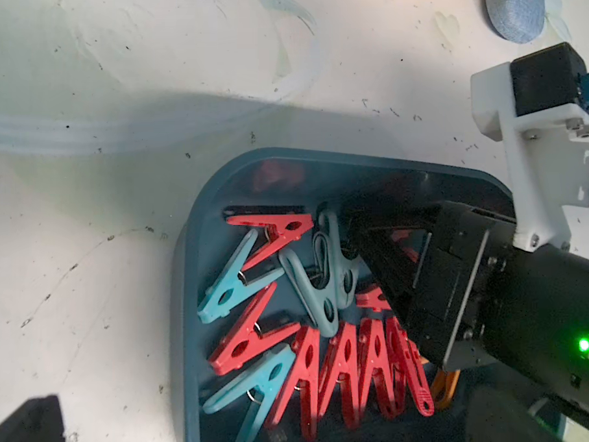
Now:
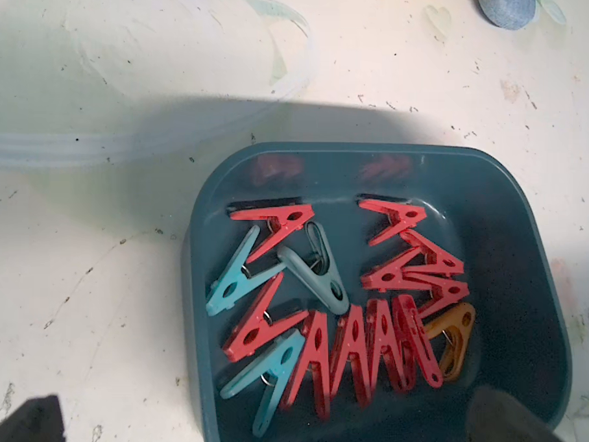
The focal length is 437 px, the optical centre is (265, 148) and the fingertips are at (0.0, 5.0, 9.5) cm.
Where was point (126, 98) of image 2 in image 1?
[122, 86]
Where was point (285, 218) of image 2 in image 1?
[283, 227]
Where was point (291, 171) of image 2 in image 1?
[293, 179]
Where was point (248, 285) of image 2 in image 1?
[242, 293]
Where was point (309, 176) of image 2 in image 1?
[310, 185]
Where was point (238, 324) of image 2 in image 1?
[227, 334]
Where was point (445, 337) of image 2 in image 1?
[438, 363]
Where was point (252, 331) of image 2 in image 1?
[241, 344]
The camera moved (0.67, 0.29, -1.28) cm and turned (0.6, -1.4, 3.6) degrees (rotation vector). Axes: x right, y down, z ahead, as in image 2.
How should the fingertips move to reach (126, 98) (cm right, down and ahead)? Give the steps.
Match in image 1: (122, 86)
Lens distortion: small
With the camera's turn undone = (122, 86) rotated by (-0.6, 1.4, -3.6) degrees = (130, 100)
Shift in x = 130 − 126 = 4 px, too small to triangulate
Estimated depth ≈ 27.3 cm
Right of the camera = (x − centre x) × depth / focal length = (126 − 265) × 27.3 / 437 = -8.7 cm
Down from the camera = (y − centre y) × depth / focal length = (98 − 148) × 27.3 / 437 = -3.1 cm
From the fingertips = (right, down, depth) − fingertips = (-8.7, -3.1, 27.3) − (0.0, 5.0, 9.5) = (-8.7, -8.1, 17.8) cm
Between the fingers? no
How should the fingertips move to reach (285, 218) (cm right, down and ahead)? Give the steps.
Match in image 1: (283, 227)
Lens distortion: small, but non-square pixels can throw off triangulation
Estimated depth ≈ 28.1 cm
Right of the camera ≈ 1.3 cm
Down from the camera ≈ 4.2 cm
From the fingertips = (right, down, depth) − fingertips = (1.3, 4.2, 28.1) − (0.0, 5.0, 9.5) = (1.3, -0.8, 18.6) cm
Between the fingers? no
